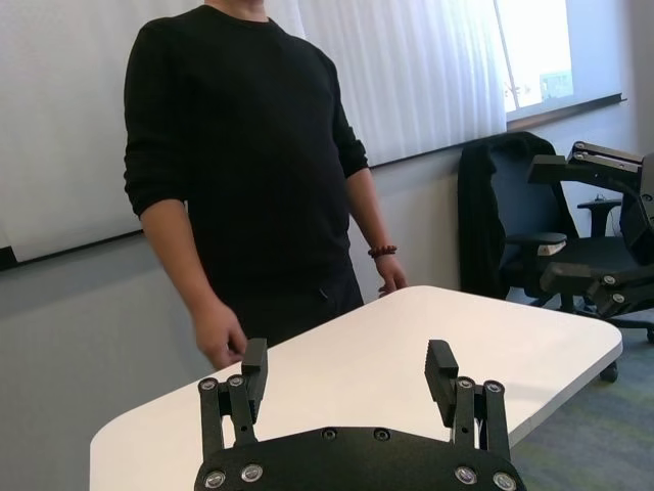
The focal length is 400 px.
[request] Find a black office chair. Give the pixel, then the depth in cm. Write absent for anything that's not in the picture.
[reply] (511, 225), 178.2 cm
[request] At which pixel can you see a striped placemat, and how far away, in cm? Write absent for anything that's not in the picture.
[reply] absent
